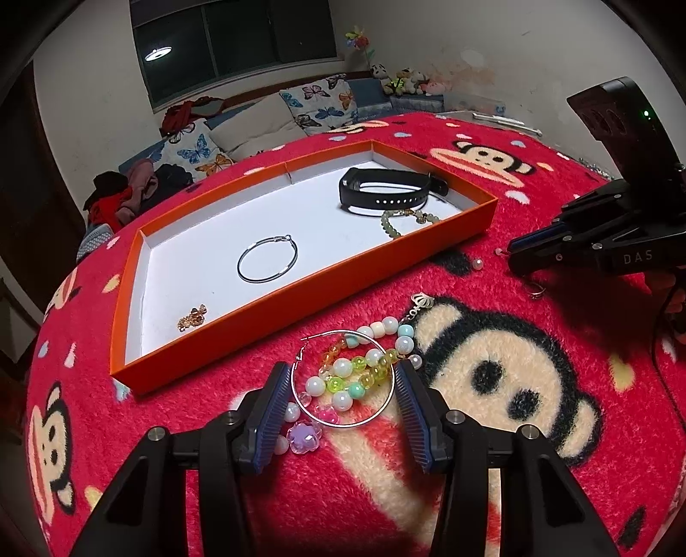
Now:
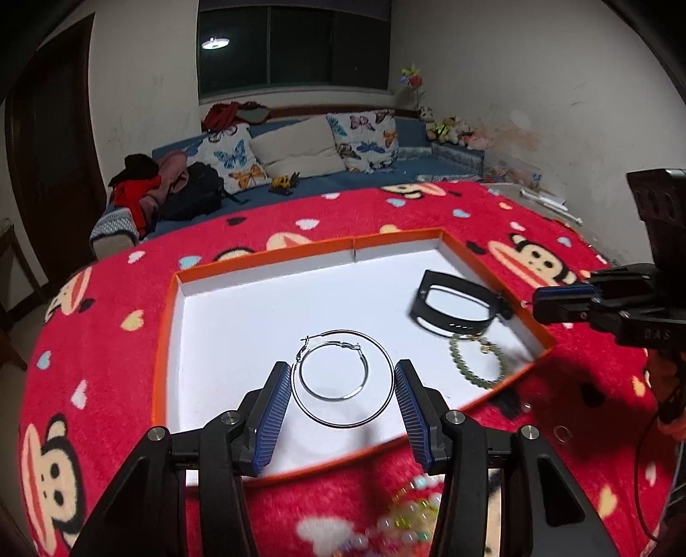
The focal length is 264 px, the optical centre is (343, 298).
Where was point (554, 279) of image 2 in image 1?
[506, 170]
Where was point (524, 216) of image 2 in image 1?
[473, 129]
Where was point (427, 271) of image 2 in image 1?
[352, 168]
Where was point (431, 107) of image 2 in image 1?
[383, 64]
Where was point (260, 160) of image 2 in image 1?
[223, 148]
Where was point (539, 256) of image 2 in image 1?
[487, 154]
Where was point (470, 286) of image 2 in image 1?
[400, 174]
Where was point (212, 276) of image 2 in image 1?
[170, 224]
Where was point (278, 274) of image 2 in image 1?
[225, 208]
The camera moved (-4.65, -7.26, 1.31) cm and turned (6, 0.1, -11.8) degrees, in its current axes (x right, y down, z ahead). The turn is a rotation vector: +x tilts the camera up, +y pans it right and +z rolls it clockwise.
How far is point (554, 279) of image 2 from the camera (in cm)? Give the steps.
In image 1: (506, 170)
Lens distortion: too large to triangulate
Depth by eye ≈ 29.0 cm
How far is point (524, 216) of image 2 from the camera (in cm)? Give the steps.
In image 1: (473, 129)
Lens distortion: too large to triangulate
Depth by eye ≈ 43.2 cm
